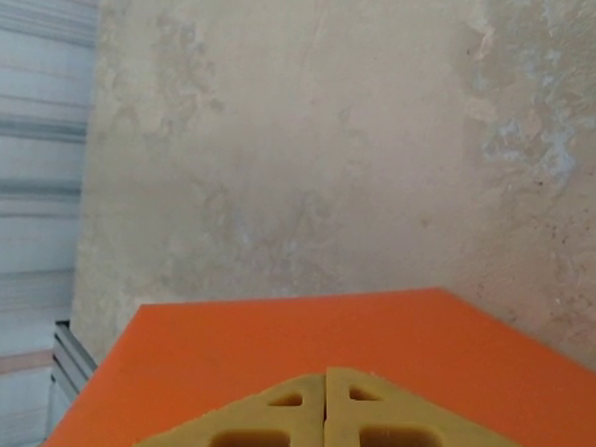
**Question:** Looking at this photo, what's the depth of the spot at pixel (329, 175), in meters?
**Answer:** 0.303 m

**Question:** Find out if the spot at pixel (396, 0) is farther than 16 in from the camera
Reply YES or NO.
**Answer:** NO

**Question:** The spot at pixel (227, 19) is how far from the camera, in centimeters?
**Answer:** 38.5 cm

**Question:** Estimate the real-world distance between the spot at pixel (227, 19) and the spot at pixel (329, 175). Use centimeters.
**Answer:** 16.4 cm

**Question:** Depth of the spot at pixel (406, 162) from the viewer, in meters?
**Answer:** 0.261 m

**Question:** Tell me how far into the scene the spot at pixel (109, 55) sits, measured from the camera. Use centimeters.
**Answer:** 55.9 cm

